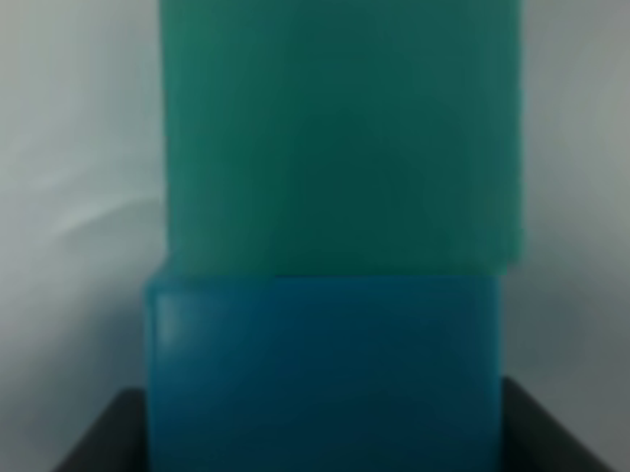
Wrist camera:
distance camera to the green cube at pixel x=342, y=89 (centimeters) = 10
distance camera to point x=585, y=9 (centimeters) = 13
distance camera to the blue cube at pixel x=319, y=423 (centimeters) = 10
